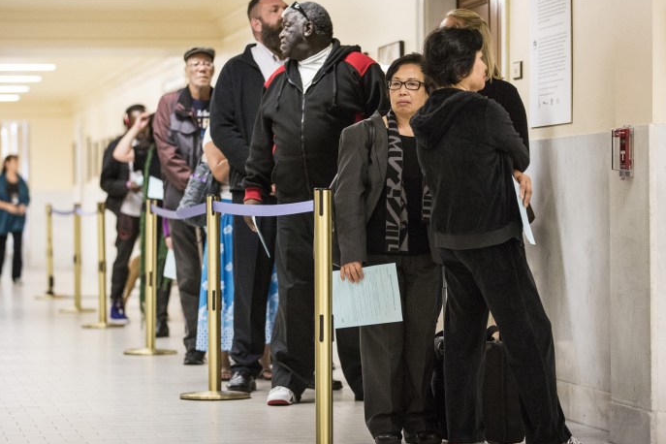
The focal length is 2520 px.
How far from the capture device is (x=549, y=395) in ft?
29.9

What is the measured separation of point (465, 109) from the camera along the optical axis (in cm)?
917

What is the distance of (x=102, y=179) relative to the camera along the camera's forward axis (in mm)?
23097

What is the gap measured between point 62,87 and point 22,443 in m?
37.7

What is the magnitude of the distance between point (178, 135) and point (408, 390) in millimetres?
6637

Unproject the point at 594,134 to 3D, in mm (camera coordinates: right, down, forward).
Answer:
(1154, -387, 11124)

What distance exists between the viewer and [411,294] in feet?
33.9

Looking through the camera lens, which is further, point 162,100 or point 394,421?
point 162,100

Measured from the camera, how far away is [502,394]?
9.97 m

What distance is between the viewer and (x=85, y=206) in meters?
50.4

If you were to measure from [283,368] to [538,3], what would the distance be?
2.27 meters

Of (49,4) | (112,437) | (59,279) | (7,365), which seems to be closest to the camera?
(112,437)

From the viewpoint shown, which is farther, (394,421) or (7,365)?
(7,365)

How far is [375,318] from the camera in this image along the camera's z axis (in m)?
9.81

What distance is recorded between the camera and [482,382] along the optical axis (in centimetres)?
980

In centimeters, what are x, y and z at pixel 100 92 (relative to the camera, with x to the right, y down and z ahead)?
(-426, -237, 4623)

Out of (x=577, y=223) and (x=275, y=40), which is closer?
(x=577, y=223)

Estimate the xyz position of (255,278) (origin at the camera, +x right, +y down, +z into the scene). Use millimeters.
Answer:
(-428, 313, 13922)

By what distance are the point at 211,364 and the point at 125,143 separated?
26.1 ft

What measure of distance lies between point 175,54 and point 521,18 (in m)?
15.6

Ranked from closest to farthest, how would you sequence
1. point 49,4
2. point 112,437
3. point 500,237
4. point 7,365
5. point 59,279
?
point 500,237, point 112,437, point 7,365, point 49,4, point 59,279

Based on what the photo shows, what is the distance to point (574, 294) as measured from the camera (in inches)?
455

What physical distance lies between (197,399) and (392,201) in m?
3.25
